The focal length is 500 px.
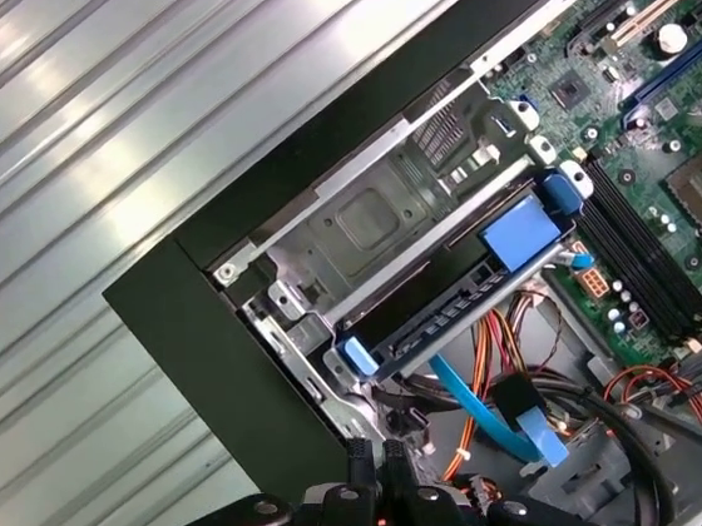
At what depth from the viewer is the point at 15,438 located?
0.363 metres

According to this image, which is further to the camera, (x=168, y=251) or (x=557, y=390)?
(x=557, y=390)

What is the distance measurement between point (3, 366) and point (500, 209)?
0.371m

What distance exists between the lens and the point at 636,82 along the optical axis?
0.348 metres

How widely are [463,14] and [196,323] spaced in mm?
155

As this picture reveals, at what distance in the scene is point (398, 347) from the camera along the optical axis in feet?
0.687

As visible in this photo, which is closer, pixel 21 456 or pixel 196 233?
pixel 196 233

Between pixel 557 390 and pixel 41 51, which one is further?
pixel 41 51

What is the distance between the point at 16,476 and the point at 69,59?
0.312 metres

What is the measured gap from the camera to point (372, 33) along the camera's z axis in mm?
362

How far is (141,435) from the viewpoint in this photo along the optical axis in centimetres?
36.4

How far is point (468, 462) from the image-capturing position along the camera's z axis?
363 mm

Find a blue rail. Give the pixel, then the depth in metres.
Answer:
(359, 357), 0.198 metres

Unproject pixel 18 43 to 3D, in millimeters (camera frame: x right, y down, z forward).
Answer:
(-243, -161, 358)

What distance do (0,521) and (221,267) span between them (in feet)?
1.089

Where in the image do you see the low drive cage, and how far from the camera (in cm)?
[371, 226], 36.2 cm

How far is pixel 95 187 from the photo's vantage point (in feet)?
1.187

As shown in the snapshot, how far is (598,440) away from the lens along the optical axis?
0.304 metres

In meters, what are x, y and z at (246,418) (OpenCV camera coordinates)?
(-0.040, 0.060, 0.188)
